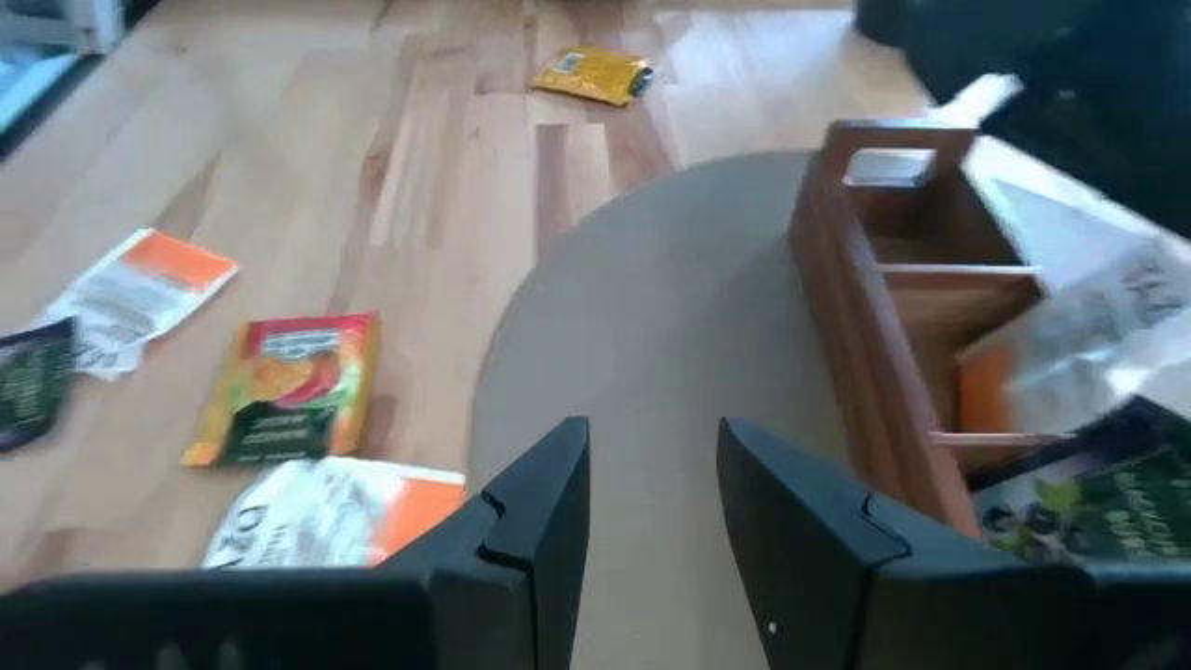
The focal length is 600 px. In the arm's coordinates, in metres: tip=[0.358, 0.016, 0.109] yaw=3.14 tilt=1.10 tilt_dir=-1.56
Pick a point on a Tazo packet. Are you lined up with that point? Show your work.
Tazo packet: pixel (287, 408)
Spot straight below the gripper: (647, 636)
Gap right in the picture ~ -0.146 m
Gap up in the picture ~ 0.086 m
Picture right, in the arm's axes = (cos(yaw), sin(yaw)) = (cos(3.14), sin(3.14)) = (-1.000, 0.002)
Picture up, in the arm's axes = (-sin(yaw), cos(yaw)) = (-0.002, -1.000)
Move = gap right * picture right + gap up * picture up = -0.146 * (-1.000, 0.002) + 0.086 * (-0.002, -1.000) = (0.146, -0.086) m
New position = tip + move = (0.358, 0.016) + (0.146, -0.086) = (0.504, -0.070) m
Distance to move = sqrt(0.146**2 + (-0.086)**2) = 0.169 m
Lined up (within 0.02 m)? 0.169 >= 0.02, so no
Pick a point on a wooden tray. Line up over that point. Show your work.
Wooden tray: pixel (920, 280)
Spot straight below the gripper: (647, 636)
Gap right in the picture ~ 0.114 m
Gap up in the picture ~ 0.119 m
Picture right, in the arm's axes = (cos(yaw), sin(yaw)) = (cos(3.14), sin(3.14)) = (-1.000, 0.002)
Picture up, in the arm's axes = (-sin(yaw), cos(yaw)) = (-0.002, -1.000)
Move = gap right * picture right + gap up * picture up = 0.114 * (-1.000, 0.002) + 0.119 * (-0.002, -1.000) = (-0.114, -0.119) m
New position = tip + move = (0.358, 0.016) + (-0.114, -0.119) = (0.244, -0.103) m
Distance to move = sqrt((-0.114)**2 + (-0.119)**2) = 0.165 m
Lined up to begin with (within 0.02 m)? 0.165 >= 0.02, so no
